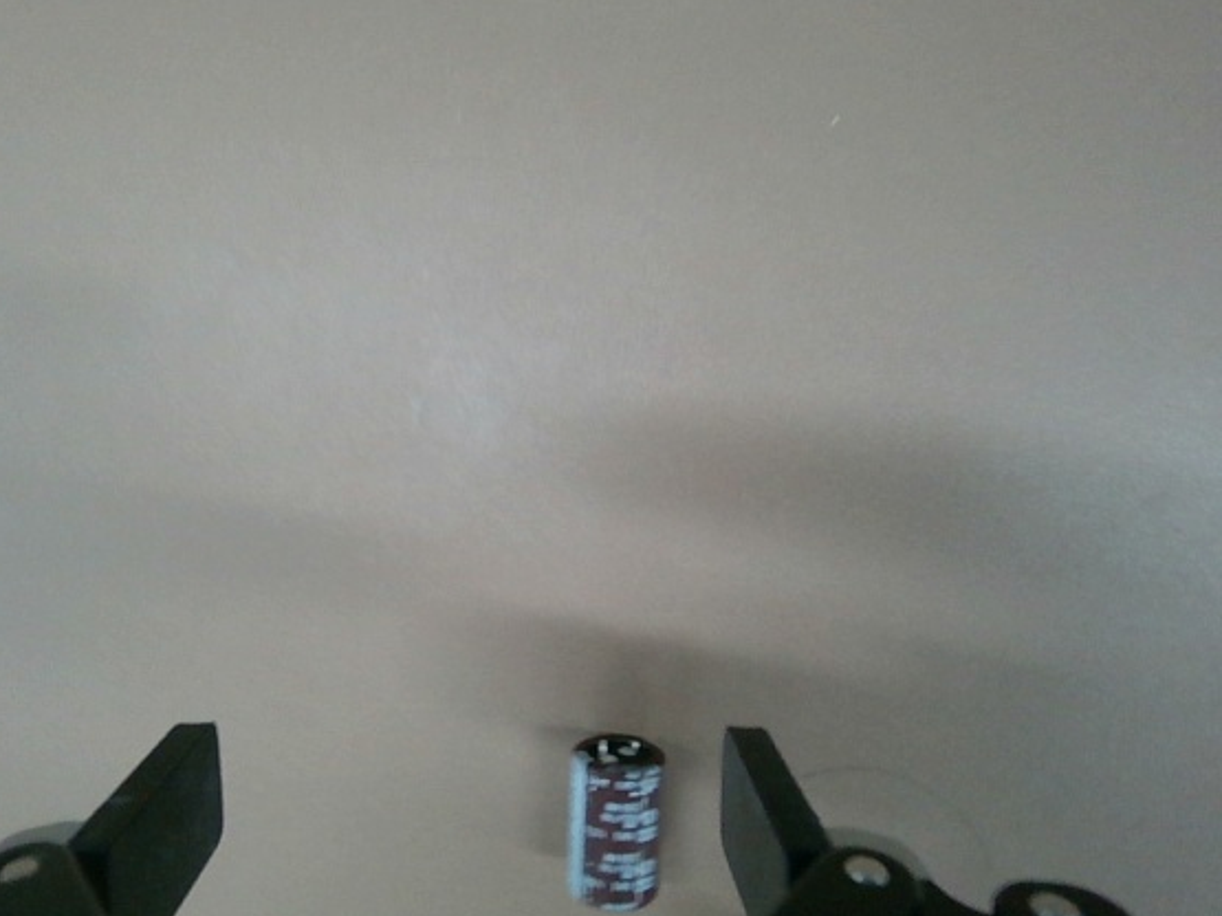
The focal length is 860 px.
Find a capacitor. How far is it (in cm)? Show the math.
Location: (617, 769)
Edge pixels: (568, 820), (658, 824)
Apparent size = √((658 − 568)² + (824 − 820)²) = 90 px
Actual size ≈ 2.9 cm
Depth = focal length × actual size ÷ apparent size = 860 × 2.9 ÷ 90 = 27.7 cm
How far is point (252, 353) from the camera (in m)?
0.31
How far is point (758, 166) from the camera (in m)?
0.28
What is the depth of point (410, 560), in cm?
30.0
